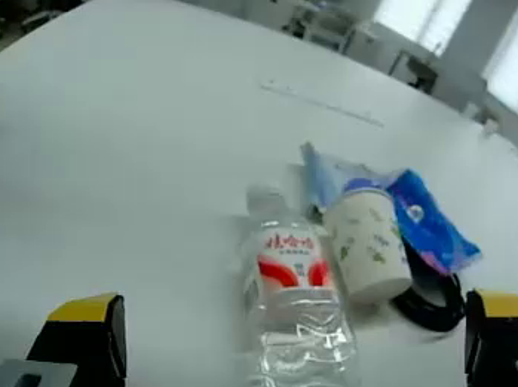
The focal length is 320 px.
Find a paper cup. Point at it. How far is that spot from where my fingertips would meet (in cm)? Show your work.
Where the fingertips would meet: pixel (279, 285), depth ≈ 12.4 cm
Paper cup: pixel (362, 220), depth ≈ 24.5 cm
Forward = object depth − fingertip depth = 24.5 − 12.4 = 12.1 cm
Right of the fingertips ≈ 6.4 cm
Down from the fingertips ≈ -0.5 cm
Distance = √(forward² + right² + down²) = √(12.1² + 6.4² + (-0.5)²) = 13.7 cm
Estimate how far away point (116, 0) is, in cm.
70.8
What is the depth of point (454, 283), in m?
0.293
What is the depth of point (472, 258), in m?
0.272
